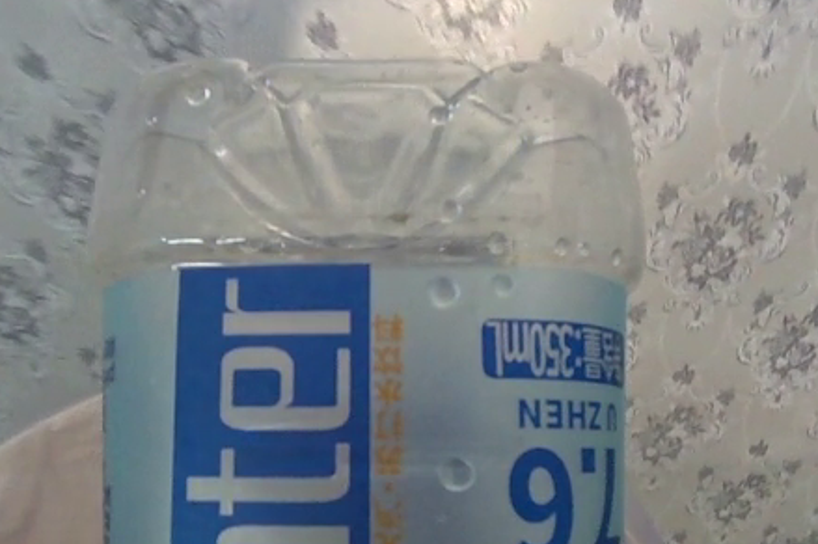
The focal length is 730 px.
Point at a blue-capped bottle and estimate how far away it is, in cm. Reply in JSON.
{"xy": [371, 267], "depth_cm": 6.2}
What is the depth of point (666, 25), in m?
0.28
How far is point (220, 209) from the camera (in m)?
0.07
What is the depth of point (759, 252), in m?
0.34
